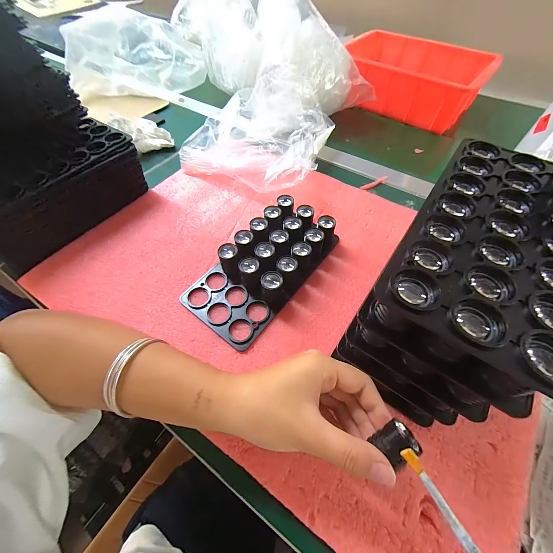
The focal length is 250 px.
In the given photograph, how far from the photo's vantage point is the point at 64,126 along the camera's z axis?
41.1cm

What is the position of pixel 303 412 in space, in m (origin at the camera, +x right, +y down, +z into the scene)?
(0.018, 0.091, 0.167)

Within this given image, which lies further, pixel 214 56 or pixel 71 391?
pixel 214 56

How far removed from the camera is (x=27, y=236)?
0.294m

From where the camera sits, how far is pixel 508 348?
12.0cm

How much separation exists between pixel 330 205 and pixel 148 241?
26.3 centimetres

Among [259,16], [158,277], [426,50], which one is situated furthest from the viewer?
[426,50]

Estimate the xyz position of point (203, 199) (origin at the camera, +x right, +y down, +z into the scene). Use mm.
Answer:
(-111, -117, 384)

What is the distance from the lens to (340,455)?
15.5 cm

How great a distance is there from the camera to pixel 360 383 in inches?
7.44

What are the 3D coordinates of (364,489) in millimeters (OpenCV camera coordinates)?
(69, 167, 197)

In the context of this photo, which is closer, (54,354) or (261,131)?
(54,354)

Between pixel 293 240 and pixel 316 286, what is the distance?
0.062 meters

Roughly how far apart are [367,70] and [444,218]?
51.2 cm

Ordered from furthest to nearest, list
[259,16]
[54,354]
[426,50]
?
[426,50] → [259,16] → [54,354]

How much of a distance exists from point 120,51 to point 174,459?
3.335 feet

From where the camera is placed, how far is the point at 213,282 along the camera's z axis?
0.299m

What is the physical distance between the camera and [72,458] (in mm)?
770

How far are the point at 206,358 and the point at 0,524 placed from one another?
0.154m

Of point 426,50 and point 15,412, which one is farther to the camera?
point 426,50

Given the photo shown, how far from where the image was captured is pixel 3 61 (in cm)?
35.5

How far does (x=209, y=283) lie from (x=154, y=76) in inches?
24.88

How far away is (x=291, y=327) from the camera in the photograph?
0.888 feet
